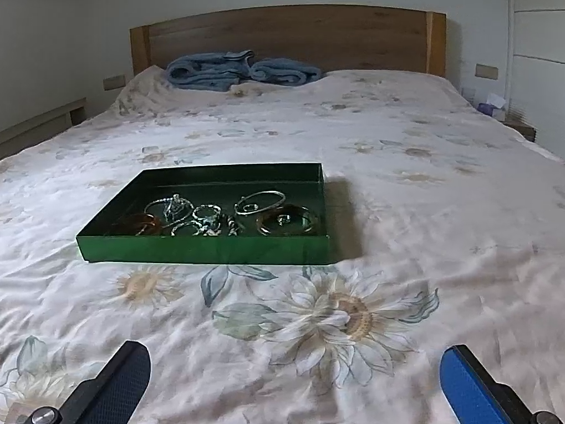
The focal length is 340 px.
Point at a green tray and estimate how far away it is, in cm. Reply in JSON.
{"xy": [221, 185], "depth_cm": 53.8}
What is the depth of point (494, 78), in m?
1.741
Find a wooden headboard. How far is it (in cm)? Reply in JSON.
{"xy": [329, 38], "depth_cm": 163.6}
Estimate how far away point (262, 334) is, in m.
0.271
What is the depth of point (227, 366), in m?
0.243
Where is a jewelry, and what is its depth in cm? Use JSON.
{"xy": [246, 208], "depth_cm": 46.0}
